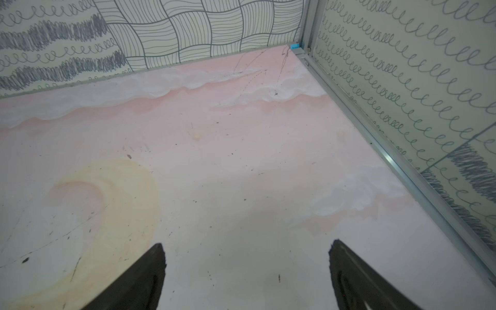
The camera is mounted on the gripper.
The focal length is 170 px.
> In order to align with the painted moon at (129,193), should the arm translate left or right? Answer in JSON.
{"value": "left"}
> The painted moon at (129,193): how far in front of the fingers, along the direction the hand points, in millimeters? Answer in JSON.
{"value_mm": 96}
